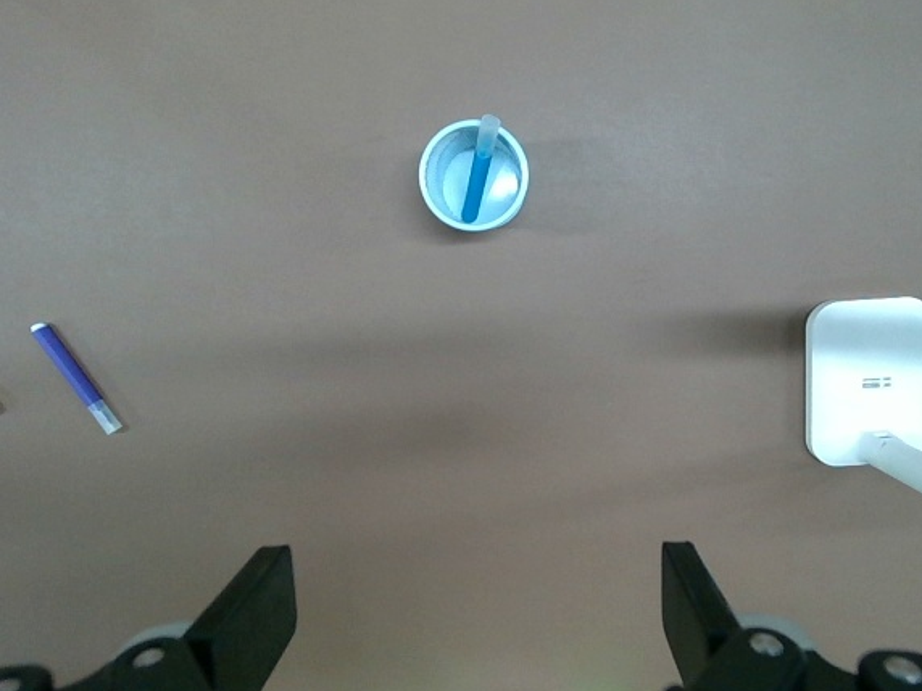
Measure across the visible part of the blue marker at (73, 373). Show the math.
True size ≈ 13.2 cm
Edge pixels: (38, 324), (115, 431)
Size in pixels = √((115 - 38)² + (431 - 324)²) = 132 px
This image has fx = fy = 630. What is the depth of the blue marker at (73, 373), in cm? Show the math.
Distance from the camera = focal length × true size / size in pixels = 630 × 13.2 / 132 = 63.0 cm
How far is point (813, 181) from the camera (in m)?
0.602
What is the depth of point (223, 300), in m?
0.631
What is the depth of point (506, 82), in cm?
59.3
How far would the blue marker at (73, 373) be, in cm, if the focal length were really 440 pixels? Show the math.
Distance from the camera = focal length × true size / size in pixels = 440 × 13.2 / 132 = 44.0 cm
